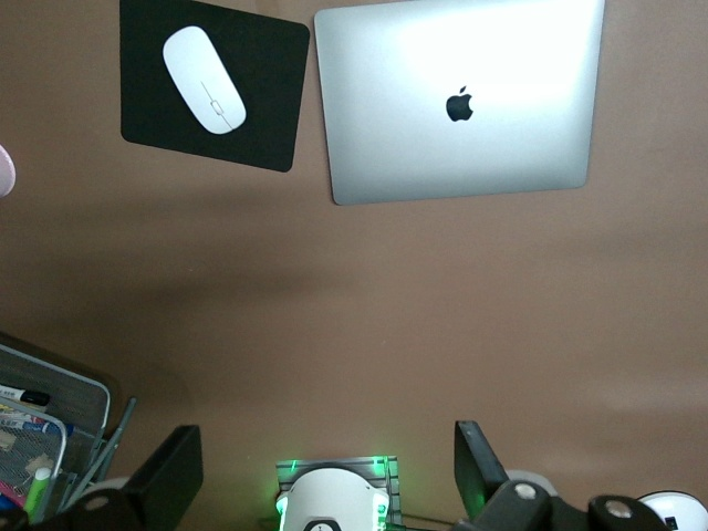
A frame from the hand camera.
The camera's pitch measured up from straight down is 21°.
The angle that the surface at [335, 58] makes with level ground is 2°.
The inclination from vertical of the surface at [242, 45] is 90°.
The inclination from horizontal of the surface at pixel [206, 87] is 5°.
